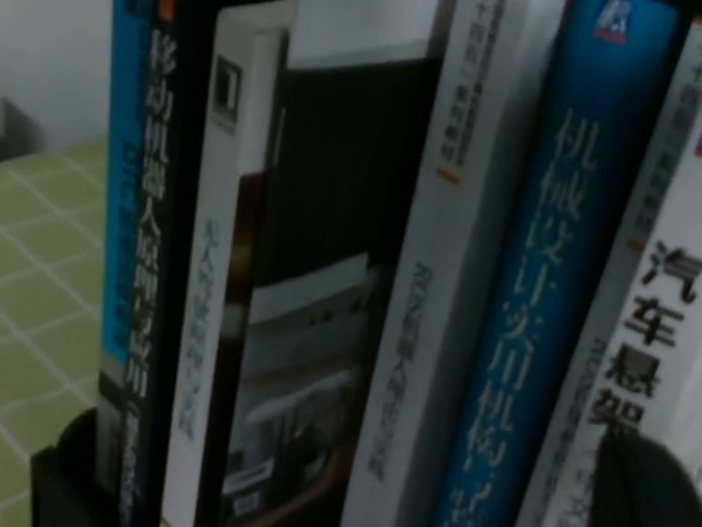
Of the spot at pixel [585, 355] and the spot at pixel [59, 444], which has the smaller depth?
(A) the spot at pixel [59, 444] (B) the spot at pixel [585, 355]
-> B
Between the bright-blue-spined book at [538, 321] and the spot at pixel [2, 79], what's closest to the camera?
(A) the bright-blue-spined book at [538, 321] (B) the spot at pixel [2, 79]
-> A
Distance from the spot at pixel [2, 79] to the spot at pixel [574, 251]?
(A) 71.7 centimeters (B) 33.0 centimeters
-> A
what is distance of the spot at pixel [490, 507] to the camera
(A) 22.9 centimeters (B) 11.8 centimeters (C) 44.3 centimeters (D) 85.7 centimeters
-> A
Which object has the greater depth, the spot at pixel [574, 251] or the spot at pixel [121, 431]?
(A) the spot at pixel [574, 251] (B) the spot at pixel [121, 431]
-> B
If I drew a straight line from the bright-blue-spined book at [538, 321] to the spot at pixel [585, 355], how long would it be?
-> 1.2 centimeters
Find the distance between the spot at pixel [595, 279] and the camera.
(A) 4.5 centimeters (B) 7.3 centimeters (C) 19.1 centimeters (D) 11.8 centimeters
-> C
